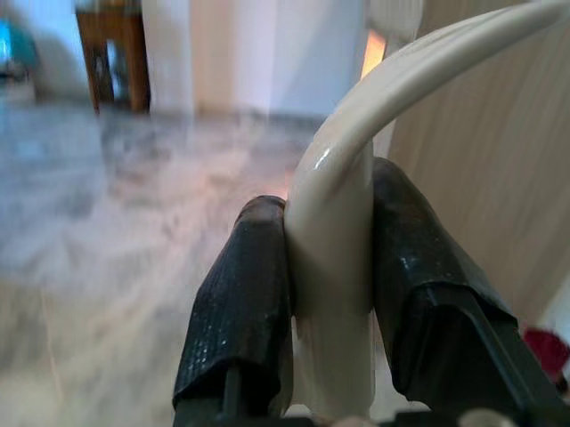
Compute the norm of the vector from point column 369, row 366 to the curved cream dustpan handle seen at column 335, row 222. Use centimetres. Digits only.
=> 5
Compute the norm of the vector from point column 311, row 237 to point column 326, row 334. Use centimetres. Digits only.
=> 3
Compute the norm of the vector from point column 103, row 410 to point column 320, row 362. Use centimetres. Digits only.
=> 90
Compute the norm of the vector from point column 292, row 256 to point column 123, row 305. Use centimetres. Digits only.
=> 110
